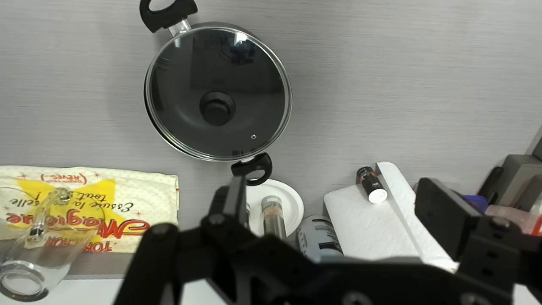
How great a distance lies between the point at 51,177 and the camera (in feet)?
2.227

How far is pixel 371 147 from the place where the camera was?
73.4 cm

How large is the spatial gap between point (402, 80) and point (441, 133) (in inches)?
7.06

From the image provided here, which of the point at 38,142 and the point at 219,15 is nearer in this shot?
the point at 219,15

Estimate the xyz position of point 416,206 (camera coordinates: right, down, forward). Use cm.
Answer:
(7.5, 2.8, 16.2)

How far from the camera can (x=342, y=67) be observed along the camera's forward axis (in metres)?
0.626

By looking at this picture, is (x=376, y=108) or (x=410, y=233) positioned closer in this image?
(x=410, y=233)

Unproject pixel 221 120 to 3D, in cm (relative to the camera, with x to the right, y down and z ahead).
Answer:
(-8.1, -5.3, 49.3)

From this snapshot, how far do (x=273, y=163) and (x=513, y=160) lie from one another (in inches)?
23.15

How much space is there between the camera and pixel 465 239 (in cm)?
12.4

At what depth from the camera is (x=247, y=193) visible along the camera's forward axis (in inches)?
29.95

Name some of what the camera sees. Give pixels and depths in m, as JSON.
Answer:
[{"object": "lid", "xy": [182, 123], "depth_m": 0.559}]

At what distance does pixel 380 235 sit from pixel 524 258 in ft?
1.791

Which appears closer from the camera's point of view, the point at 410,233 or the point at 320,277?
the point at 320,277

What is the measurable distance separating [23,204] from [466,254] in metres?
0.870

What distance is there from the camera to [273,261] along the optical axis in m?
0.088

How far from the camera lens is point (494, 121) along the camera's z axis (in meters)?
0.719

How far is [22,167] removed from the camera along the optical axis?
67.0 cm
